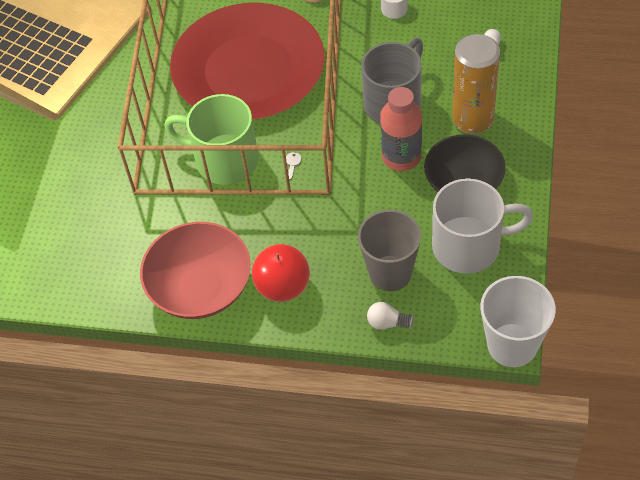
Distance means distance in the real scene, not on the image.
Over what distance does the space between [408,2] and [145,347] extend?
108.5 cm

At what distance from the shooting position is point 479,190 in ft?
4.642

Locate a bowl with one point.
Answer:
[464, 161]

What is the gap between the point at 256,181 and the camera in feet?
4.991

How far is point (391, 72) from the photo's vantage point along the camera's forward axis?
5.172ft

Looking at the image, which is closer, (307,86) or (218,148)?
(218,148)

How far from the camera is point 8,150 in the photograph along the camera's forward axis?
157.4cm

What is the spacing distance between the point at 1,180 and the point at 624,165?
1536 mm

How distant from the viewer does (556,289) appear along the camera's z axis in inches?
98.03

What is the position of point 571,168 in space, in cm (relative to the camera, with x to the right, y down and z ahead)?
(54.9, -15.6, 265.2)

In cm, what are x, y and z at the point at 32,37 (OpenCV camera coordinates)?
(-39.4, -27.7, 166.4)

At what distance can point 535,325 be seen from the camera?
1.359 meters

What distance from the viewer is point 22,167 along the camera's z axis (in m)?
1.557

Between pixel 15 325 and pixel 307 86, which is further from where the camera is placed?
pixel 307 86

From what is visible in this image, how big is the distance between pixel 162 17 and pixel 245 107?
26.8 centimetres

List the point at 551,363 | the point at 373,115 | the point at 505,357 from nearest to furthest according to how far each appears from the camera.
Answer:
the point at 505,357 → the point at 373,115 → the point at 551,363

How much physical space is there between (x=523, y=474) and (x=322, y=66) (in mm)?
762

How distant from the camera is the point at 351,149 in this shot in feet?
5.049
